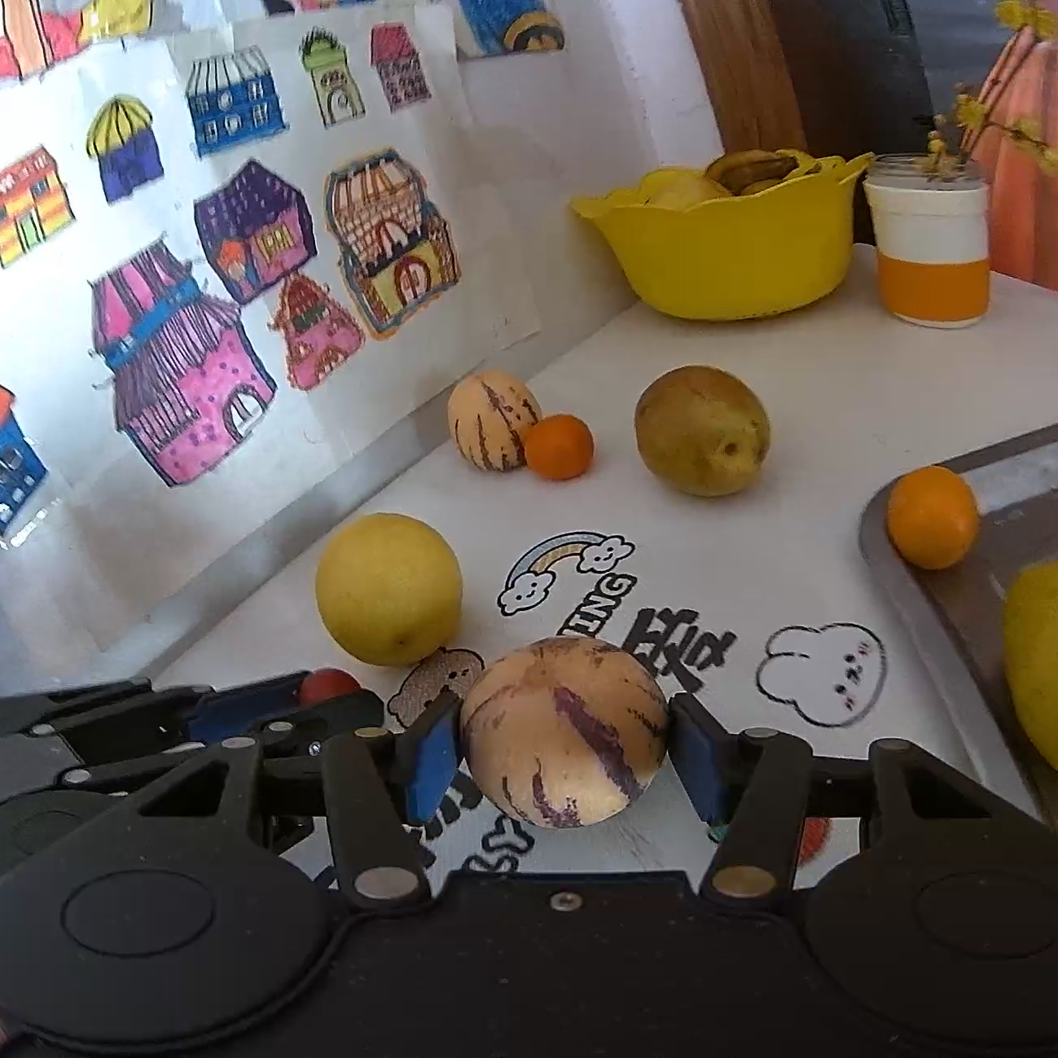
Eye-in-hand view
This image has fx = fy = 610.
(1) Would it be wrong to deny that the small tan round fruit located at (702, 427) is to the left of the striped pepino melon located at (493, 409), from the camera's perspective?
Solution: No.
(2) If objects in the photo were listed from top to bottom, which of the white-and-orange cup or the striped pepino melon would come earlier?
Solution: The white-and-orange cup.
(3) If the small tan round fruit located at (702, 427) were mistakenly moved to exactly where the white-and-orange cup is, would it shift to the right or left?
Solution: Right.
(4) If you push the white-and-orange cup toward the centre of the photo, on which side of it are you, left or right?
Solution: Right.
